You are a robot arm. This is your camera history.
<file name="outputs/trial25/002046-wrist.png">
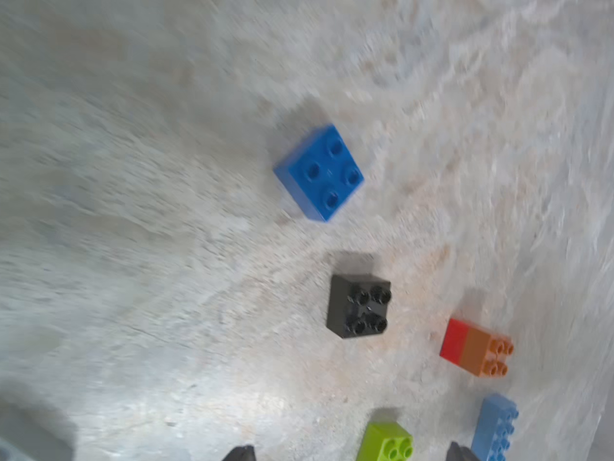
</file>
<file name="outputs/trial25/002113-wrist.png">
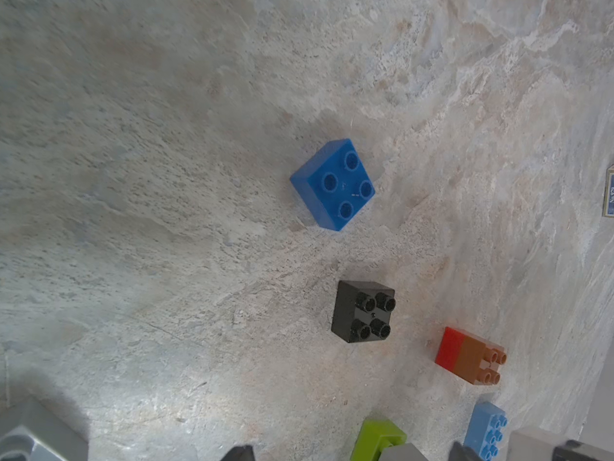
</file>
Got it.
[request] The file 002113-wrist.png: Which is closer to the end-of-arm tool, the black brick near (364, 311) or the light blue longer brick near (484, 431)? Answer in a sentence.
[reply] That would be the black brick.
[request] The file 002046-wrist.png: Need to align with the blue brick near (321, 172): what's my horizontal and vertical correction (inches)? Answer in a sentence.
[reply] Move the gripper 0.6 in to the left and 2.3 in up.
